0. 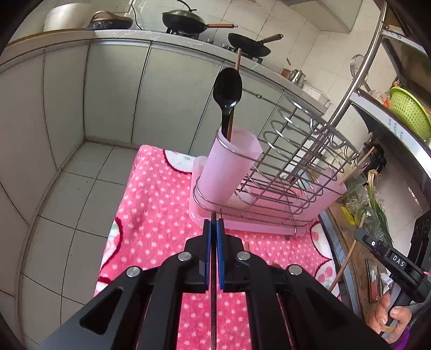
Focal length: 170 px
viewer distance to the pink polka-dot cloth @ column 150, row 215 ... 0.262 m.
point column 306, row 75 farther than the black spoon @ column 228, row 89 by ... 0.910 m.
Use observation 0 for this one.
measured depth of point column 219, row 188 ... 0.234 m.
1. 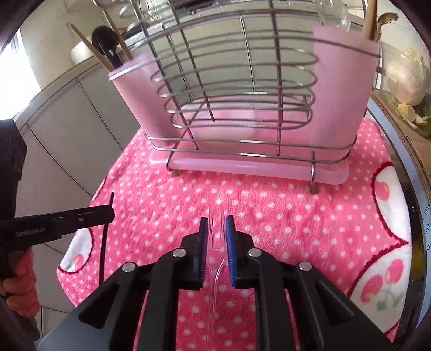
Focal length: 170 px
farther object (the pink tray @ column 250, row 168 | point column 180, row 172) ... Point column 180, row 172.
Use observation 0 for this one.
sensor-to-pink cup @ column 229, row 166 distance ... 0.203 m.
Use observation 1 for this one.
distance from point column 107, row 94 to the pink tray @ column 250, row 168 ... 0.995 m.
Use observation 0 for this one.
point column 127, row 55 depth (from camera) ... 0.582 m.
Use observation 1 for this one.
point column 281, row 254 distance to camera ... 0.141 m.
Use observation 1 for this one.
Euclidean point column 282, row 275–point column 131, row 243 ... 0.189 m.
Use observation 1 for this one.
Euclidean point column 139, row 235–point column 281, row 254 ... 0.170 m.
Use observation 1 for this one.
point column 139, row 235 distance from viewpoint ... 0.190 m.
